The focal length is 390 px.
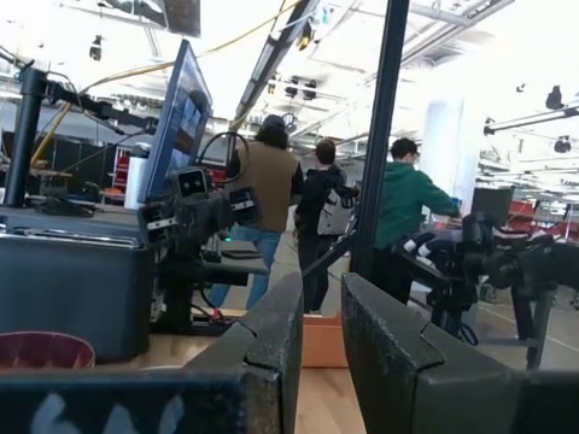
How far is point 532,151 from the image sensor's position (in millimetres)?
4863

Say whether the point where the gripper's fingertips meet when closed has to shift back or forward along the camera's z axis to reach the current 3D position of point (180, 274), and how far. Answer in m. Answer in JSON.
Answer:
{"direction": "forward", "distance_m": 0.614}

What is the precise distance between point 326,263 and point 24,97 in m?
1.04

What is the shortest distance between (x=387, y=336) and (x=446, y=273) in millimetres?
905

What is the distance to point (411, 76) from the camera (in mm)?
4686

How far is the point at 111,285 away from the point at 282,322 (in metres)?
0.56

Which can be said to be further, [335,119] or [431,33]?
[335,119]

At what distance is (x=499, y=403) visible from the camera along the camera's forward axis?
3.9 cm

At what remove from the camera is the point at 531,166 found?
4.86 meters

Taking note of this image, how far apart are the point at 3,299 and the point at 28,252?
0.230 ft

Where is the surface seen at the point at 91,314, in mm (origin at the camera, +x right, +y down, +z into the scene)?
(-283, 138, 551)

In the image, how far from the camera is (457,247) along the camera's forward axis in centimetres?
89.0

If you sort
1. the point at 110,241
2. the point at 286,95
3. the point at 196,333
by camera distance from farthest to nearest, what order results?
the point at 286,95, the point at 196,333, the point at 110,241

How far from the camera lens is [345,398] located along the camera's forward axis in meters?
0.57

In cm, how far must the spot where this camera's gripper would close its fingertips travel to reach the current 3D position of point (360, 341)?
2.6

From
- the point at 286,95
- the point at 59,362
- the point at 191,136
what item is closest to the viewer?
the point at 59,362

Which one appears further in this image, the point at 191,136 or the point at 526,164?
the point at 526,164

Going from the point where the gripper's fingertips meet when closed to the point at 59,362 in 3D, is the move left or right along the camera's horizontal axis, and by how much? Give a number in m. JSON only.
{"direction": "left", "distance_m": 0.179}

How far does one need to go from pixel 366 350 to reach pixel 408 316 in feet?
0.04

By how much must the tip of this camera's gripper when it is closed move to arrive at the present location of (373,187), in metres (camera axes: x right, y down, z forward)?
(0.168, -0.083, 0.719)

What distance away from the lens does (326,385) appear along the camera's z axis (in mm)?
600

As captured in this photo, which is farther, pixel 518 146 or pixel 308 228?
pixel 518 146

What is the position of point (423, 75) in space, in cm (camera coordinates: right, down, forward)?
(160.7, -169.4, 467.8)

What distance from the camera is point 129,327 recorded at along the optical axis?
1.871ft

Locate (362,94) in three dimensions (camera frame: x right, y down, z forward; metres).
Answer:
(1.017, -1.707, 5.465)

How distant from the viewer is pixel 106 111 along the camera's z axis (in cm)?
127.1

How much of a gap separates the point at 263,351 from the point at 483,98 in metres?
5.17
